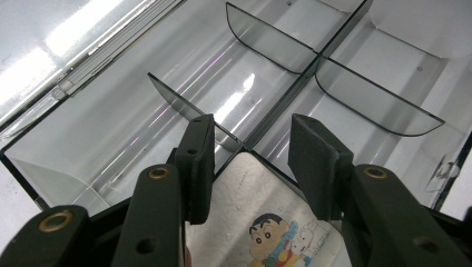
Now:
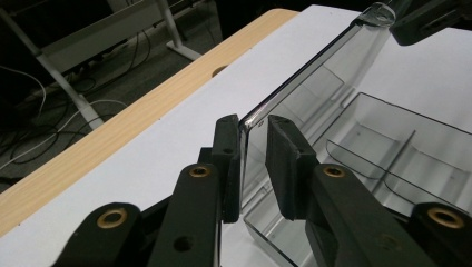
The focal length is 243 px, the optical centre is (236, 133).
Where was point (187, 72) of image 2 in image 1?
out of view
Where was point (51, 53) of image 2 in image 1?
out of view
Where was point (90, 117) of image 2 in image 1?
out of view
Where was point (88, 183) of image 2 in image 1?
out of view
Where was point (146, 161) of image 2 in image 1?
out of view
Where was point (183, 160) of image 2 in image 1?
out of view
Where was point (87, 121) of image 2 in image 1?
out of view
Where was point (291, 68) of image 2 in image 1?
out of view
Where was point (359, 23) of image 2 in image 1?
out of view
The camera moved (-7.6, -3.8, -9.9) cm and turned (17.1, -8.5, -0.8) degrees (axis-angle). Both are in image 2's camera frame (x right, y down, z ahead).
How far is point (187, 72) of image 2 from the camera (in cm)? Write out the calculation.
Match in image 1: out of view, so can't triangulate
Depth ≈ 44.7 cm
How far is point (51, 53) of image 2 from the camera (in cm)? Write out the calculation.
Match in image 1: out of view, so can't triangulate
Depth ≈ 122.5 cm
